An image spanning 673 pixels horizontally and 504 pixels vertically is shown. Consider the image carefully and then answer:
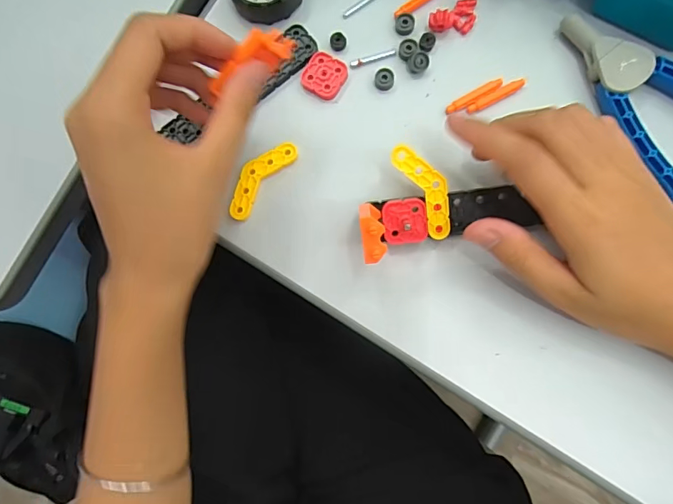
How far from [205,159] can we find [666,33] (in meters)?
0.270

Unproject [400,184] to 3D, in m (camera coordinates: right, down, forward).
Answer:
(0.040, -0.042, 0.282)

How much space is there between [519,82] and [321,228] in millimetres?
150

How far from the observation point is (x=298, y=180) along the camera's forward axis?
28.8 cm

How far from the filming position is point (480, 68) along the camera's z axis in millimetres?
287

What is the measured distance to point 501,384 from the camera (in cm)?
26.4

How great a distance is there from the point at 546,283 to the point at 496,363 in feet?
0.210

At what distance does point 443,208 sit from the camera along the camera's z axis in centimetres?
26.0

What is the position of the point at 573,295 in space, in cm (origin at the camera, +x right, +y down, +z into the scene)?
(11.6, 2.1, 22.3)

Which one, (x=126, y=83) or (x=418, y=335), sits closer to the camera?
(x=126, y=83)

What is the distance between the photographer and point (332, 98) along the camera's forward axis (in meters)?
0.293

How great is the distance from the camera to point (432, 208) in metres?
0.260

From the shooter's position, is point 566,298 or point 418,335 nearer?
point 566,298

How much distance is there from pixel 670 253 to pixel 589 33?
5.52 inches

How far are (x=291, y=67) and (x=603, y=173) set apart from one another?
0.193 m

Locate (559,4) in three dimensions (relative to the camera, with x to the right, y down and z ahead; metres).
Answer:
(0.138, -0.154, 0.283)

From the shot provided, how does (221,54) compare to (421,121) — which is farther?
(421,121)

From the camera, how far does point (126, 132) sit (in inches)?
7.39

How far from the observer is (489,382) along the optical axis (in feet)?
0.870

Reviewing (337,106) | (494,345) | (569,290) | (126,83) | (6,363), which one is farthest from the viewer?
(6,363)

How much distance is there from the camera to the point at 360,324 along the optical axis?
27.4 cm

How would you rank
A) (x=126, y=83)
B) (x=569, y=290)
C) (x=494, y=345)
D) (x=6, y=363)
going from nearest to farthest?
(x=126, y=83) → (x=569, y=290) → (x=494, y=345) → (x=6, y=363)

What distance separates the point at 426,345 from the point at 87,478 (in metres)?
0.210
